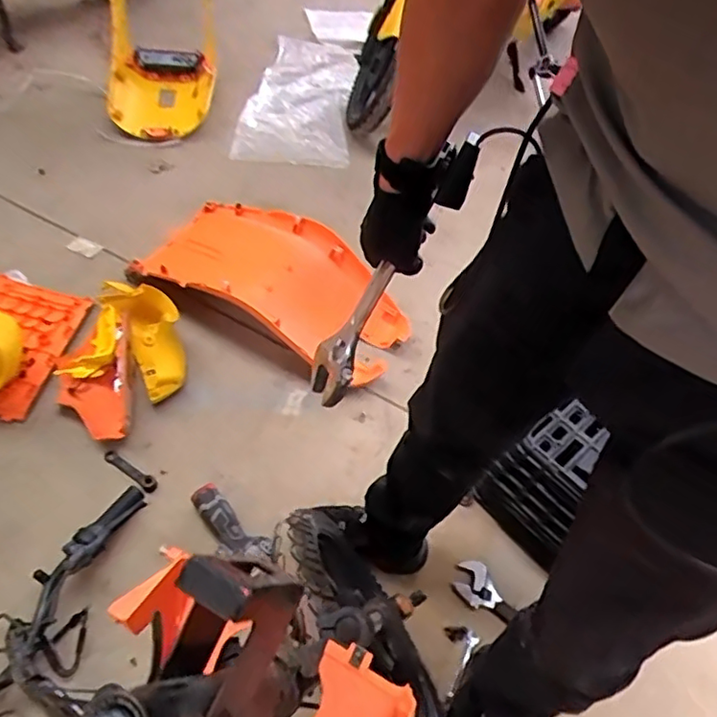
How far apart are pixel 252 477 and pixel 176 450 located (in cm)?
16.1

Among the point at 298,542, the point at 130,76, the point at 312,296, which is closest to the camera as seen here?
the point at 298,542

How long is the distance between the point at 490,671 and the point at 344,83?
6.048 feet

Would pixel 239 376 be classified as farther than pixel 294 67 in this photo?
No

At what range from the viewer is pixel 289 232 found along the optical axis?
4.785 ft

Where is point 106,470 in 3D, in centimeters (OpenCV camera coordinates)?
(-50.1, 22.2, 121.8)

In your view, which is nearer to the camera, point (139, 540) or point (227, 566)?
point (227, 566)

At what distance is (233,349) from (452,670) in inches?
28.95

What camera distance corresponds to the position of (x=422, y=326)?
1.437 m

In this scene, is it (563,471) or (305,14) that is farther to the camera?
(305,14)

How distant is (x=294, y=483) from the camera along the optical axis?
1.183 m

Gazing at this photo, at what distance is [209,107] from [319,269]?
834mm

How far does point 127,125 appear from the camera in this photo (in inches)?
70.90

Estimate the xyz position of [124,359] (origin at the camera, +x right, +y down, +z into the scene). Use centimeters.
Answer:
(-47.7, 0.3, 124.6)

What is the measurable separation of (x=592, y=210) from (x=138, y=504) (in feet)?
3.015

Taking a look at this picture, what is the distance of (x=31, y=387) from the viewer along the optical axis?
4.111ft

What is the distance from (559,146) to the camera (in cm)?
47.4

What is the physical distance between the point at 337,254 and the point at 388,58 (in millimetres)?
775

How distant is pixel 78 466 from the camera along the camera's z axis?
1.196m

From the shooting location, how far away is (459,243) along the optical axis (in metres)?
1.400

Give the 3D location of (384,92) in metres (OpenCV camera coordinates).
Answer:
(0.075, -0.760, 1.750)

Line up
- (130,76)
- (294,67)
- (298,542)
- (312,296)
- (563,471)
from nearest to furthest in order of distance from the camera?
(298,542)
(563,471)
(312,296)
(130,76)
(294,67)

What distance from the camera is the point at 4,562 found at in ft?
3.621
